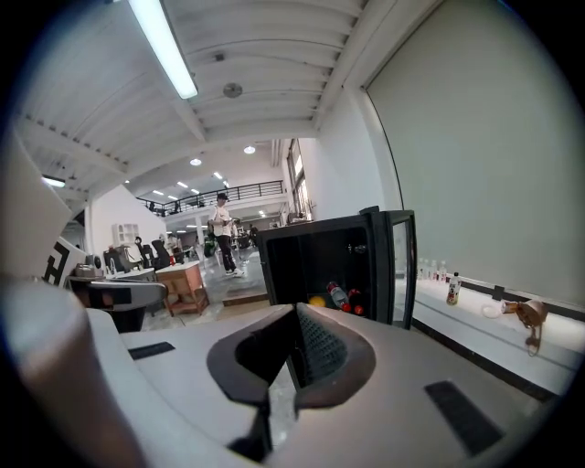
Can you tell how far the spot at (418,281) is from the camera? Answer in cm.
108.2 cm.

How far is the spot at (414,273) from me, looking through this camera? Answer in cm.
54.3 cm.

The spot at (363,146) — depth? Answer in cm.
133.1 cm.

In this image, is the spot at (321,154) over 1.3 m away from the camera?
Yep.

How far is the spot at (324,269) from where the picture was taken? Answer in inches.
29.3 in.

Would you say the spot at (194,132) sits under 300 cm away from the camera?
Yep.

